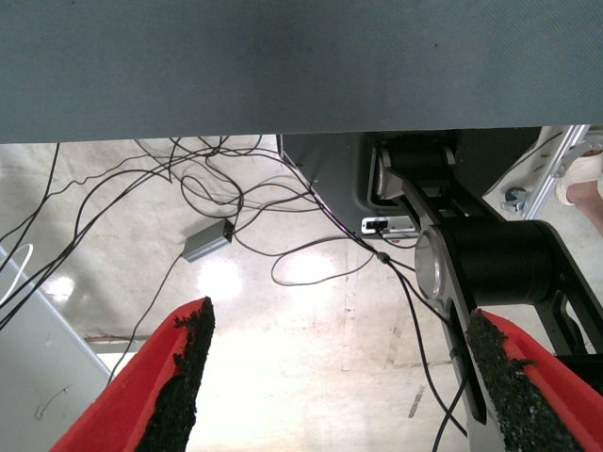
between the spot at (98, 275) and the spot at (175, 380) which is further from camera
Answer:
the spot at (98, 275)
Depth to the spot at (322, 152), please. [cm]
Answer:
87.0 cm
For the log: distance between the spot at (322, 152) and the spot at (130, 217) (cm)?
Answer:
89.6 cm
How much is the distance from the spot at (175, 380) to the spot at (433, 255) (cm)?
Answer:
48.0 cm
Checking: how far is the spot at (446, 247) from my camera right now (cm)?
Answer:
48.8 cm
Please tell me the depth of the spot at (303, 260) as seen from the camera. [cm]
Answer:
159.0 cm
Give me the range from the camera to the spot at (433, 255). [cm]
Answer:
50.8 cm
